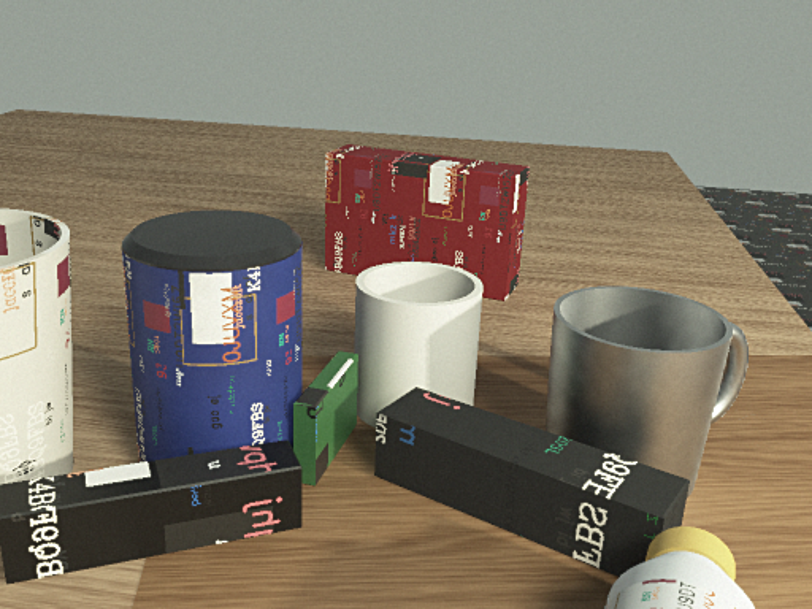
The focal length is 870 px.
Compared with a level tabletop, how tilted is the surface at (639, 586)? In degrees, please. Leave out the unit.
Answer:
37
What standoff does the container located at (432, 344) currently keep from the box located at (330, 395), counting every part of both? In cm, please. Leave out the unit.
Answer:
0.6
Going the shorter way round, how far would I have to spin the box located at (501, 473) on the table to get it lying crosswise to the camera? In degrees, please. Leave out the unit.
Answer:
34
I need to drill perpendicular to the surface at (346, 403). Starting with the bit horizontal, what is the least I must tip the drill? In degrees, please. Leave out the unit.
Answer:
0
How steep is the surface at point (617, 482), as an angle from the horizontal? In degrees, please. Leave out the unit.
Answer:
0
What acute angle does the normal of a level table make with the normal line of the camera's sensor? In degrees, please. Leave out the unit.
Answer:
68
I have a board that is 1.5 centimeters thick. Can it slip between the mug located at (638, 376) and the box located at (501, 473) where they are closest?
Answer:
nope
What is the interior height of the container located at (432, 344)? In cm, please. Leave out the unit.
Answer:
6.2
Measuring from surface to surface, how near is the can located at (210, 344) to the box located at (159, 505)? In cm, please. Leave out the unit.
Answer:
0.4
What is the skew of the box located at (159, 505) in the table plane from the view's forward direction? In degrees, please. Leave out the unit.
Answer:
68
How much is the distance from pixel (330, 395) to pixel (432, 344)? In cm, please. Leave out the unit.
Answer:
5.7
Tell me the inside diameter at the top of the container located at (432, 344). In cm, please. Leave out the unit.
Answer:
5.6
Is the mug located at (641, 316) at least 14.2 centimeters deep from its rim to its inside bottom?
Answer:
nope
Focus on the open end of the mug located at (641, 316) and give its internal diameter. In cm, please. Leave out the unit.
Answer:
7.1
